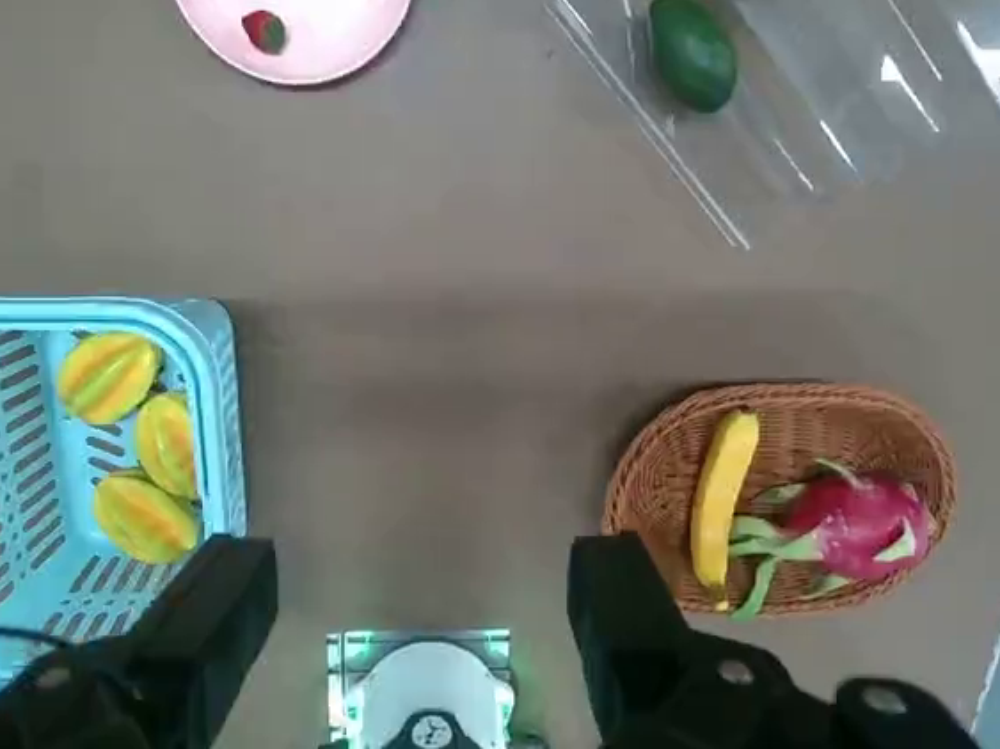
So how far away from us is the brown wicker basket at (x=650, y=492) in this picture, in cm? 69.2
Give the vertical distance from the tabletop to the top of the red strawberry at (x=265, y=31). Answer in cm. 2.3
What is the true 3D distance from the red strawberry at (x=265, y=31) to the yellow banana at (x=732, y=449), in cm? 54.8
